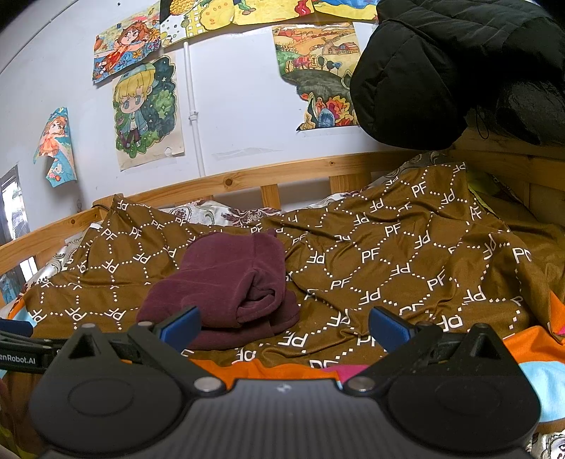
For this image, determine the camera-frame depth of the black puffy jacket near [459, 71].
0.31 meters

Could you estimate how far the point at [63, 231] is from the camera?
0.53 meters

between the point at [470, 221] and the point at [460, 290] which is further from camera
the point at [470, 221]

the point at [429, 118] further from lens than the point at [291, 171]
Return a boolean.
false

